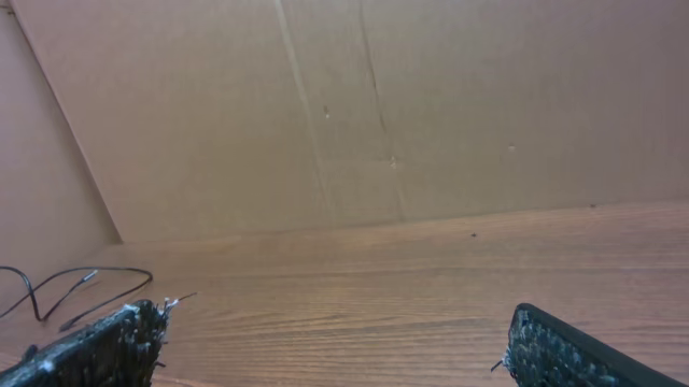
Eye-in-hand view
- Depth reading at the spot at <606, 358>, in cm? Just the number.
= 6.4
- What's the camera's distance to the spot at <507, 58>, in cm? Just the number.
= 50.4
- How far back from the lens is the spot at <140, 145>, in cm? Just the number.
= 82.3
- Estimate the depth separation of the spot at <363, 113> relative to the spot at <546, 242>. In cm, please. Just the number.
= 12.9
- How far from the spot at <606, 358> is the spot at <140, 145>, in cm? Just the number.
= 93.4
